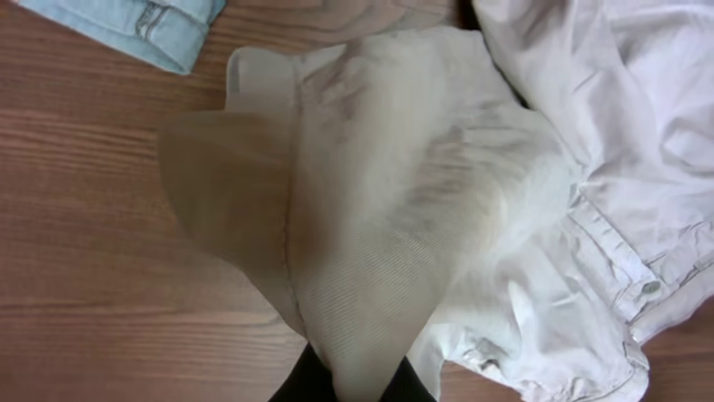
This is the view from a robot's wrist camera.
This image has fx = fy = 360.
[request] Depth estimate for the surface at (690,259), please. (Unit: centimeters)
[reply] 36.5
[request] Give the depth of the surface at (376,34) relative to the camera. (Unit: centimeters)
[reply] 28.7
[request] depth from camera for the surface at (241,369)
(Unit: centimeters)
[reply] 36.2
